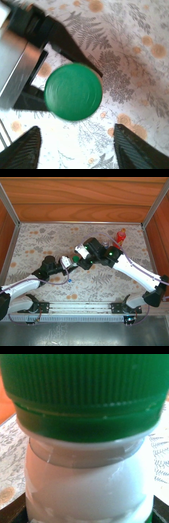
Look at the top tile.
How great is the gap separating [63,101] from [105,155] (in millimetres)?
283

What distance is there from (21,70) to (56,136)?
28.7 cm

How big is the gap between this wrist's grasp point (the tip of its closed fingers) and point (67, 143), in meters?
0.251

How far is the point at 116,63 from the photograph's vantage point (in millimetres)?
364

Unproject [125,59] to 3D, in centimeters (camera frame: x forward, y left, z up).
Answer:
(36.6, -10.5, 6.4)

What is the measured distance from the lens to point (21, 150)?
6.1cm

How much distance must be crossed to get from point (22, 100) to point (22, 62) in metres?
0.072

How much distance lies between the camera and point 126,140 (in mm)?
73

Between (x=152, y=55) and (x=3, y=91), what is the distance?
0.379 meters

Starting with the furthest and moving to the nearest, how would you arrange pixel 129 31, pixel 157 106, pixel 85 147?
pixel 129 31
pixel 157 106
pixel 85 147

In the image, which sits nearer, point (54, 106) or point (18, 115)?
point (54, 106)

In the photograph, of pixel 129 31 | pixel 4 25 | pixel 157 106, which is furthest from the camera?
pixel 129 31

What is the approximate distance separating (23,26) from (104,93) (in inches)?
11.42

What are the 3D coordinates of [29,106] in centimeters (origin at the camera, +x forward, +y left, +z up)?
(13.5, 5.5, -2.2)

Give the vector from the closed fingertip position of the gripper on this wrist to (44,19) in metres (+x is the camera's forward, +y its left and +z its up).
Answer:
(0.030, 0.032, 0.093)

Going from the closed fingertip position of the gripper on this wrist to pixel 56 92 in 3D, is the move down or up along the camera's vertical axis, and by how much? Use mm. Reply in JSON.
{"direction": "up", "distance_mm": 28}

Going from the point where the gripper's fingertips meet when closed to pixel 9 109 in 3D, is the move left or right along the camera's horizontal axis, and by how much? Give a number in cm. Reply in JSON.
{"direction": "left", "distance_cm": 3.8}

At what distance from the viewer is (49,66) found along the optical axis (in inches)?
14.21

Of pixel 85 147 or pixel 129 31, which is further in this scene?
pixel 129 31

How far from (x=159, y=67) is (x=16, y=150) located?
38.2cm

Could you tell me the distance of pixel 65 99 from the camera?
3.33 inches

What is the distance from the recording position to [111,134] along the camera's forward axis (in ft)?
1.068

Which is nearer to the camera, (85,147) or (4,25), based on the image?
(4,25)

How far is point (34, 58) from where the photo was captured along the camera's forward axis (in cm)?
7.3

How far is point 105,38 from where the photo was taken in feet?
1.242

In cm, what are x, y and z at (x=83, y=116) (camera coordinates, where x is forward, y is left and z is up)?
(8.6, 0.1, -2.0)

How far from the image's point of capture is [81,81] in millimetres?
86
